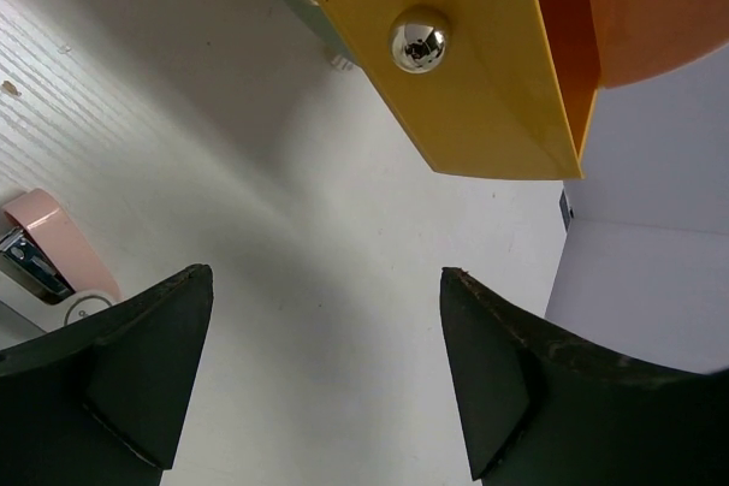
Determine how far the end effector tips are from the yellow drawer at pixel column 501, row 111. approx 10.8 centimetres
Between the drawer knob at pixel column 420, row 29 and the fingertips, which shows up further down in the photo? the fingertips
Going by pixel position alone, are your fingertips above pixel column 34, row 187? nope
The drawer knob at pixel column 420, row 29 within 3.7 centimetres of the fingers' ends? nope
